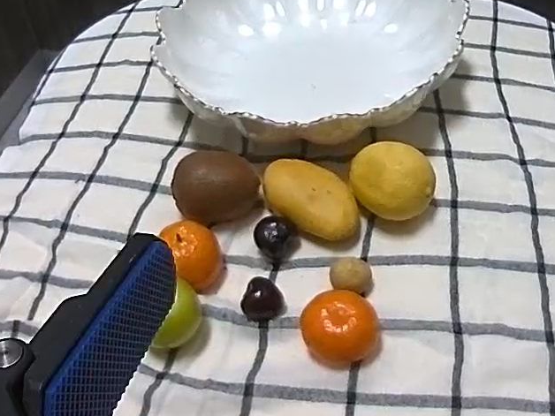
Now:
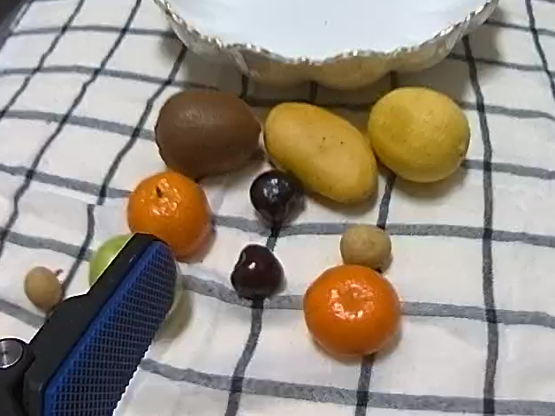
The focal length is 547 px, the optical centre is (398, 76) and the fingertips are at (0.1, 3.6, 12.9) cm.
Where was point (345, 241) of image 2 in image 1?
[333, 271]
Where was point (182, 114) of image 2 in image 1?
[194, 173]
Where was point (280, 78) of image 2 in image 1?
[274, 138]
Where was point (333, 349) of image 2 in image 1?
[326, 358]
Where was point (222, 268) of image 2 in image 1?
[233, 298]
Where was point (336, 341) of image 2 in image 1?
[327, 351]
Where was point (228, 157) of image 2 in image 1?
[234, 207]
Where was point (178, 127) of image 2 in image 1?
[191, 184]
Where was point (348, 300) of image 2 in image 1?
[335, 317]
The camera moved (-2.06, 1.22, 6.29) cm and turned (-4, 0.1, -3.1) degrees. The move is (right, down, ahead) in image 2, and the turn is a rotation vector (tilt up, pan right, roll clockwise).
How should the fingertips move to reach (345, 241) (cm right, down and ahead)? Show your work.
In image 1: (333, 271)
Lens distortion: too large to triangulate
Depth ≈ 27.9 cm
Right of the camera ≈ -2.8 cm
Down from the camera ≈ 8.7 cm
Offset = (right, down, depth) - fingertips = (-2.8, 8.7, 27.9) - (0.1, 3.6, 12.9) = (-2.9, 5.1, 15.0) cm
Between the fingers? no
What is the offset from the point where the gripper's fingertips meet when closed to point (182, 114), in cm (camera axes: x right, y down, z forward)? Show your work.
In image 1: (194, 173)
Lens distortion: too large to triangulate
Depth ≈ 29.8 cm
Right of the camera ≈ -12.5 cm
Down from the camera ≈ 2.2 cm
Offset = (right, down, depth) - fingertips = (-12.5, 2.2, 29.8) - (0.1, 3.6, 12.9) = (-12.6, -1.4, 16.9) cm
Between the fingers? no
